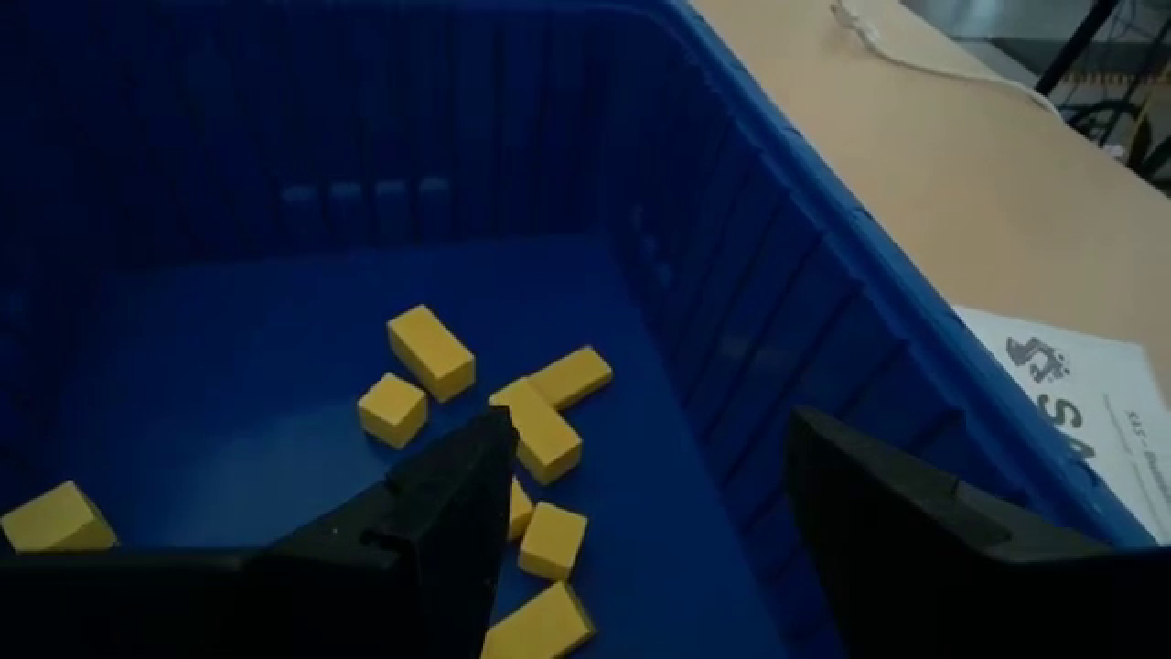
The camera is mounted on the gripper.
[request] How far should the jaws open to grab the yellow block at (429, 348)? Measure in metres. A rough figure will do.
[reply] 0.04
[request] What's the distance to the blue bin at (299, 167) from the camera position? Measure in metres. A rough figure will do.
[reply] 0.42
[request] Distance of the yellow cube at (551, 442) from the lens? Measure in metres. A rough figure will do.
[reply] 0.36
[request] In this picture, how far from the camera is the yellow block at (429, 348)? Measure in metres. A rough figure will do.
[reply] 0.40
